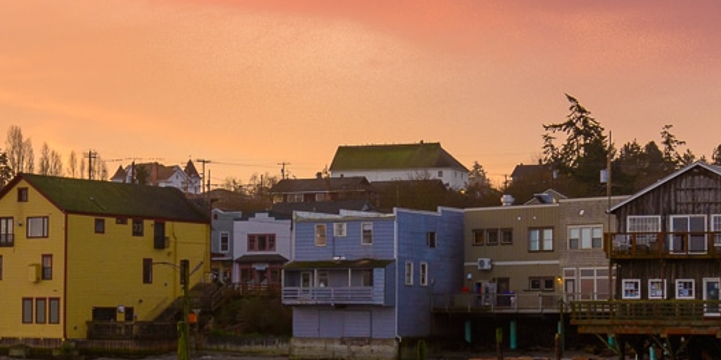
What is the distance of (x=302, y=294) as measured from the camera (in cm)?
7734

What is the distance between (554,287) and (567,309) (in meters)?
3.37

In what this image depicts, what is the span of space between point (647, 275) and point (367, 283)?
53.6 ft

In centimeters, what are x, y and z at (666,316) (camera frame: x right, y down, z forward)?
(1349, 605, 6185)

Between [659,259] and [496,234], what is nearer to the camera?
[659,259]

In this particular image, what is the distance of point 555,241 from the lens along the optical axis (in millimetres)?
77829

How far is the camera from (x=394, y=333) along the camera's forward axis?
249 feet

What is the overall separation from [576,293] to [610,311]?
40.8 feet

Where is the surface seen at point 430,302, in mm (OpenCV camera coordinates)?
(3987, 7051, 79023)

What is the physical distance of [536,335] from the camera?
78.6 metres

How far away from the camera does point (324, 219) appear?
79117 millimetres

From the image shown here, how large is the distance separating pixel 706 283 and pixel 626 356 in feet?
21.2

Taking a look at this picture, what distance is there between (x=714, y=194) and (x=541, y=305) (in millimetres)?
14504

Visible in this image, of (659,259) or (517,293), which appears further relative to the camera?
(517,293)

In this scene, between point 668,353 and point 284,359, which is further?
point 284,359

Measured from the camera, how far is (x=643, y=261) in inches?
2641

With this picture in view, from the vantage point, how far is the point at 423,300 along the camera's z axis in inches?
3090

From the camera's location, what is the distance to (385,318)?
250ft

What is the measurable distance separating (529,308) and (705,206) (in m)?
14.4

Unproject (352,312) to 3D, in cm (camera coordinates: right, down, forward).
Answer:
(-48, 744, 7696)

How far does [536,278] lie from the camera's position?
78193 mm
